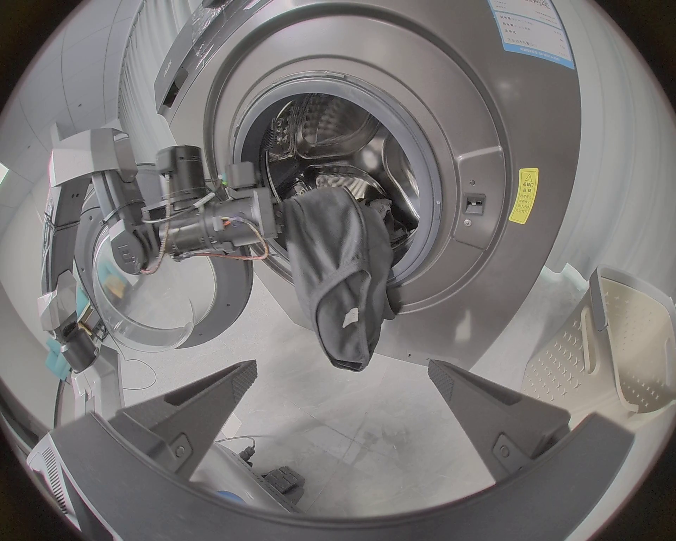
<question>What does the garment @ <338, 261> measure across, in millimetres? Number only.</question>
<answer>133</answer>
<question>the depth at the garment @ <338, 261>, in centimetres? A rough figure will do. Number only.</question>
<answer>22</answer>
